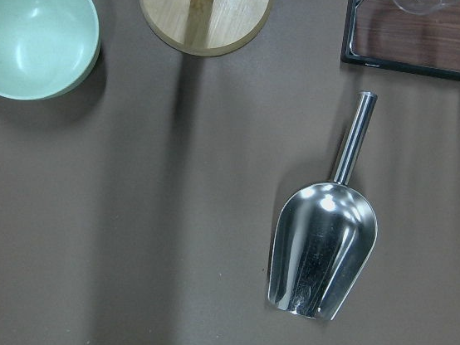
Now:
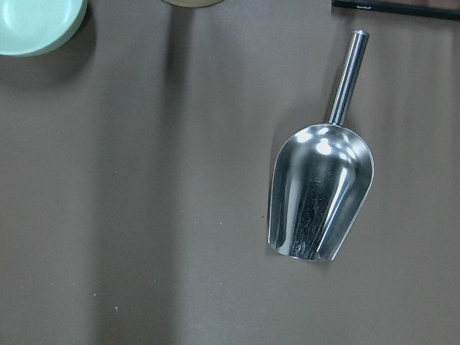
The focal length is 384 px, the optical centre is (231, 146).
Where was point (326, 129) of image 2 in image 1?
[331, 186]
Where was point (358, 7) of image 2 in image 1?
[366, 64]
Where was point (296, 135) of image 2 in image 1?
[300, 191]
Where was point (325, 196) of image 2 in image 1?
[327, 252]
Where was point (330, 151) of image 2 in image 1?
[334, 207]
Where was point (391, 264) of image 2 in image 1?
[391, 324]
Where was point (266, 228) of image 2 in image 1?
[267, 281]
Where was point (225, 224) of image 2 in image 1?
[225, 275]
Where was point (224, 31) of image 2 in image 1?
[233, 82]
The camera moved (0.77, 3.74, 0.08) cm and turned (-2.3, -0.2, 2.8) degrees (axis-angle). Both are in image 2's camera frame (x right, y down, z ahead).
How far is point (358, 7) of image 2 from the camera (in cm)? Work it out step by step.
Same point in image 1: (366, 64)
Lens distortion: small
Corrected for the turn = (366, 64) rotated by (2.3, 0.2, -2.8) degrees = (364, 41)
Disparity in y = 41 − 7 = 34 px
Pixels from centre = 41 − 146 = -105 px
Depth = (focal length × move down − pixels from centre × move ahead) / disparity = (384 × 3.74 − (-105) × 0.08) / 34 = (1436.16 − (-8.4)) / 34 = 1444.56 / 34 = 42.5 cm
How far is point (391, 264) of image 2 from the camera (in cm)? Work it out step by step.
Same point in image 1: (391, 324)
Lens distortion: small
Corrected for the turn = (391, 324) rotated by (2.3, 0.2, -2.8) degrees = (398, 298)
Disparity in y = 298 − 264 = 34 px
Pixels from centre = 298 − 146 = 152 px
Depth = (focal length × move down − pixels from centre × move ahead) / disparity = (384 × 3.74 − 152 × 0.08) / 34 = (1436.16 − 12.16) / 34 = 1424 / 34 = 41.9 cm
